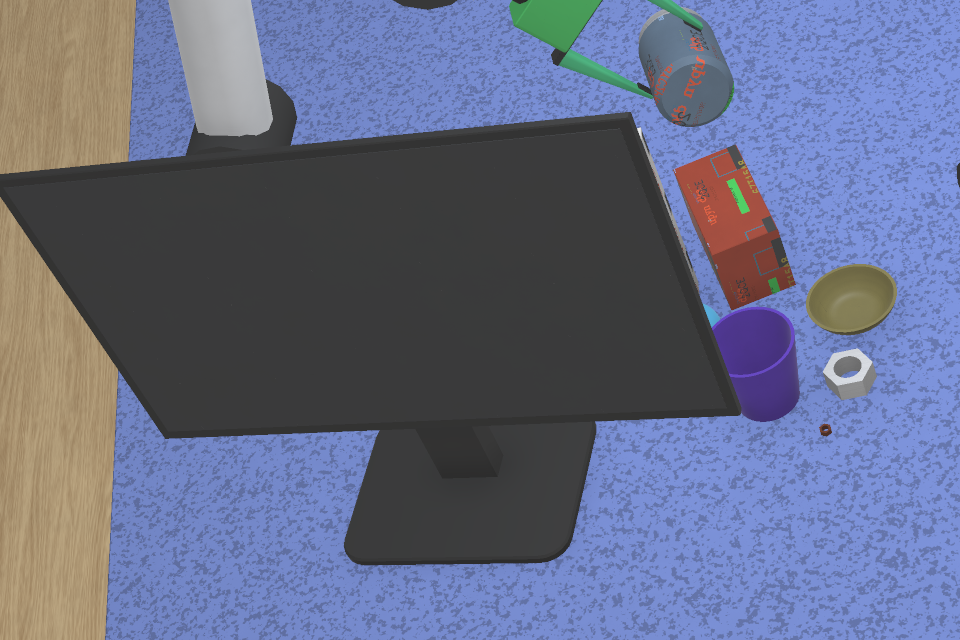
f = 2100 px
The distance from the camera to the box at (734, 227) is 193 centimeters.
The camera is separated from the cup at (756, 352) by 188 centimeters.
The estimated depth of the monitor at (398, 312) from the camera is 175 centimeters.
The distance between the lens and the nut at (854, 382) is 184 centimeters.
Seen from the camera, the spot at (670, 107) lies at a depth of 200 centimeters.
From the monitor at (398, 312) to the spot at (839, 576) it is 42 centimeters.
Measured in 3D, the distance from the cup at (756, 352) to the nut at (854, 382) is 10 centimeters.
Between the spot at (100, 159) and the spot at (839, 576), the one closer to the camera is the spot at (839, 576).
